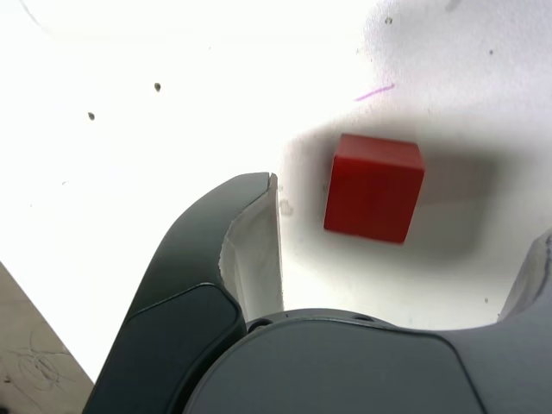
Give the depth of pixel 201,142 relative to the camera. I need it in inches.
8.4 inches.
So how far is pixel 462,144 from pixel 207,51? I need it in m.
0.146 metres.
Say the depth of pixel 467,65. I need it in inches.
6.2 inches.
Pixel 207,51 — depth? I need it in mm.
186 millimetres.
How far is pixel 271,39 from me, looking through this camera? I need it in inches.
6.9 inches.
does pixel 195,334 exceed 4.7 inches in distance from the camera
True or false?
False.
